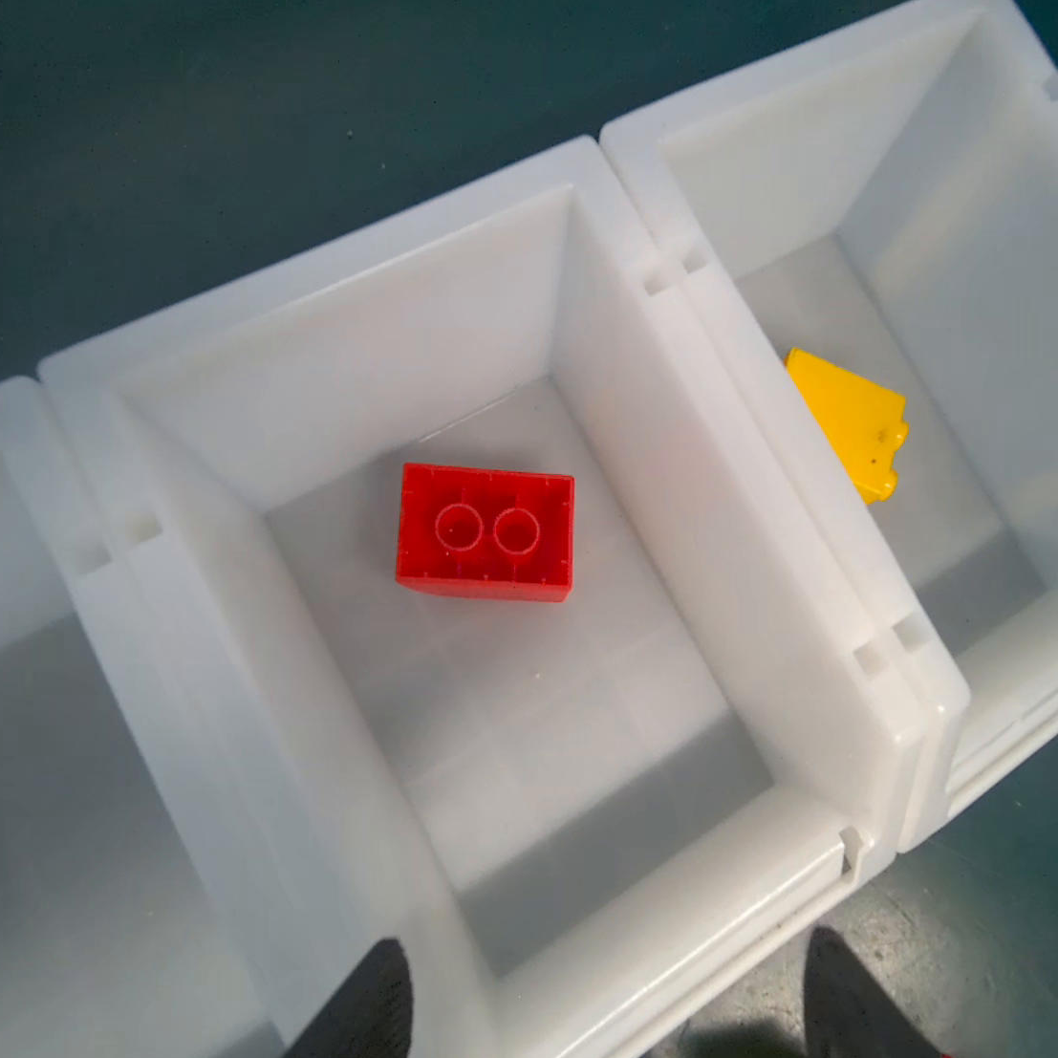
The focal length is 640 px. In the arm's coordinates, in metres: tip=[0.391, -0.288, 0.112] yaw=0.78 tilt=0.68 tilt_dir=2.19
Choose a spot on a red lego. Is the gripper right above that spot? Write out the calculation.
Red lego: at (484, 524)
Where the gripper would land: (556, 821)
Gap right in the picture ≈ -0.022 m
Gap up in the picture ≈ 0.076 m
Picture right, in the arm's axes = (cos(yaw), sin(yaw)) = (cos(0.78), sin(0.78)) = (0.711, 0.703)
Picture up, in the arm's axes = (-sin(yaw), cos(yaw)) = (-0.703, 0.711)
Move = gap right * picture right + gap up * picture up = -0.022 * (0.711, 0.703) + 0.076 * (-0.703, 0.711) = (-0.069, 0.039) m
Target = tip + move = (0.391, -0.288) + (-0.069, 0.039) = (0.322, -0.249) m
Distance to move = sqrt((-0.069)^2 + 0.039^2) = 0.079 m
Lined up (within 0.02 m)? 0.079 >= 0.02, so no
